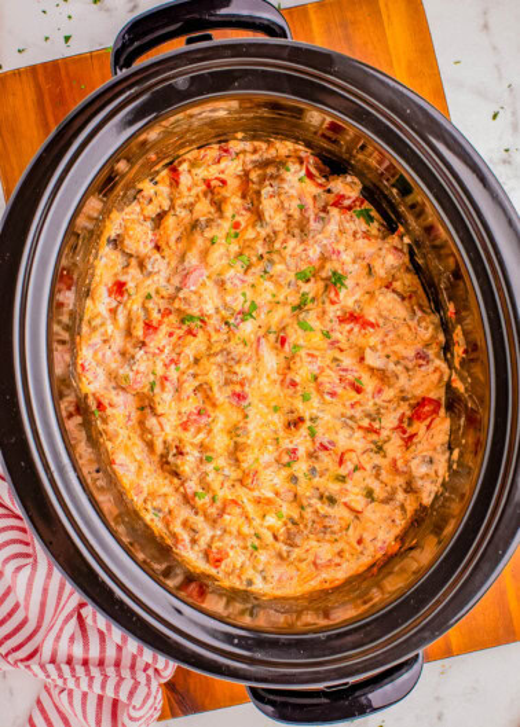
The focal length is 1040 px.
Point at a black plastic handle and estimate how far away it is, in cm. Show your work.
Location: (339, 697)
Edges: (260, 711), (417, 680)
Span in pixels = √((417 - 260)² + (711 - 680)²) = 160 px
Physical span ≈ 8.8 cm
Depth = focal length · physical span / span in pixels = 1040 · 8.8 / 160 = 57.2 cm
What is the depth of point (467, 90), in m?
0.660
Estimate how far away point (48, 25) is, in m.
0.648
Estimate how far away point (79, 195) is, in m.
0.529
